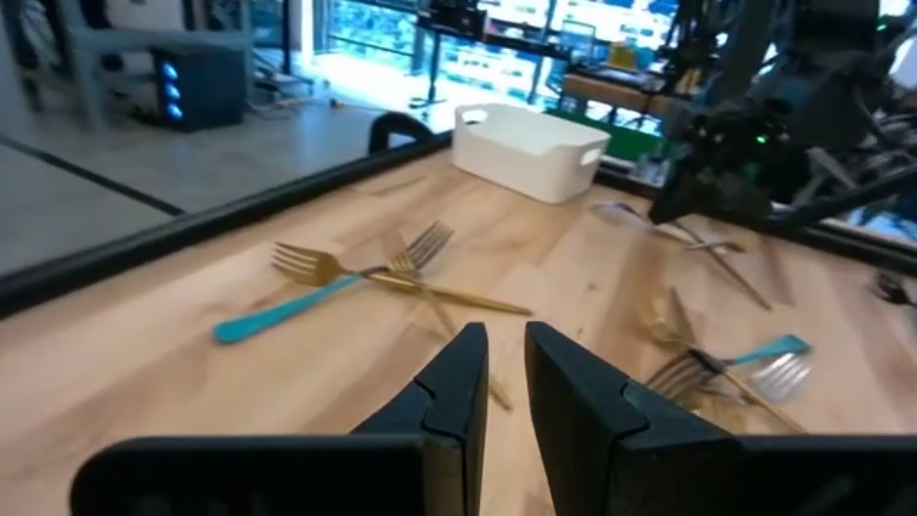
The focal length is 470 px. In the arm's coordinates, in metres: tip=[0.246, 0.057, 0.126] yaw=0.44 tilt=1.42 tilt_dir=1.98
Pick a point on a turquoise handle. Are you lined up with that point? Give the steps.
Turquoise handle: at (239, 328)
Spot straight below the gripper: below the image
Error right in the image ≈ -0.139 m
Error up in the image ≈ 0.164 m
Image right, in the arm's axes = (cos(yaw), sin(yaw)) = (cos(0.44), sin(0.44)) = (0.905, 0.426)
Image up, in the arm's axes = (-sin(yaw), cos(yaw)) = (-0.426, 0.905)
Move = error right × image right + error up × image up = -0.139 × (0.905, 0.426) + 0.164 × (-0.426, 0.905) = (-0.196, 0.089) m
New position = tip + move = (0.246, 0.057) + (-0.196, 0.089) = (0.050, 0.146) m
Distance to move = √((-0.196)² + 0.089²) = 0.215 m
Lined up (within 0.02 m)? 0.215 ≥ 0.02, so no
